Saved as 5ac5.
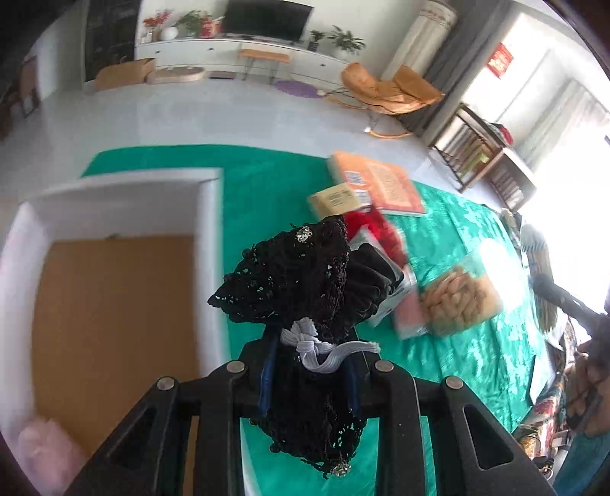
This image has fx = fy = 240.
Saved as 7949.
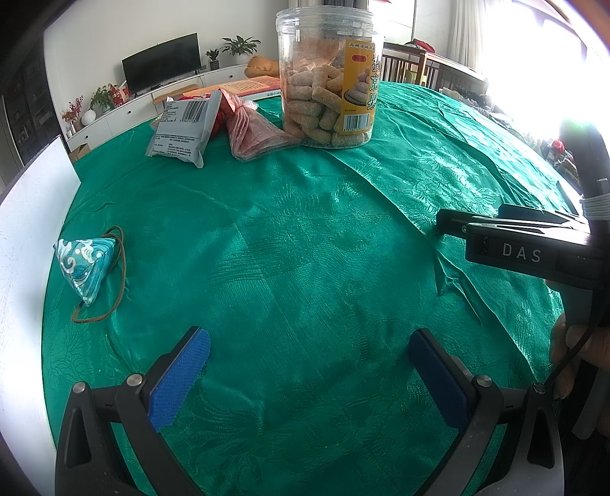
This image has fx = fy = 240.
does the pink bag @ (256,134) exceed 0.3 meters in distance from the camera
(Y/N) N
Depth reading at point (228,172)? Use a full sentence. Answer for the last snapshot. The depth at point (228,172) is 0.206 meters.
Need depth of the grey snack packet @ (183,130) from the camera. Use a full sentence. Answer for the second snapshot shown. Measured from the camera, the grey snack packet @ (183,130) is 0.207 meters away.
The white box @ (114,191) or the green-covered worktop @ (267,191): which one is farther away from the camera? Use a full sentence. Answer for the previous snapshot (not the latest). Of the white box @ (114,191) and the green-covered worktop @ (267,191), the more distant from the viewpoint is the green-covered worktop.
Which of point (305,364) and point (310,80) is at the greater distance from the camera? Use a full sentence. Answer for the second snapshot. Comparing how far point (305,364) and point (310,80) are from the camera, the farther is point (310,80).
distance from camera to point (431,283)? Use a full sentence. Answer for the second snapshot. The z-distance from the camera to point (431,283) is 0.133 meters.
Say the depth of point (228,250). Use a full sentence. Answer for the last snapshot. The camera is separated from point (228,250) by 0.149 meters.
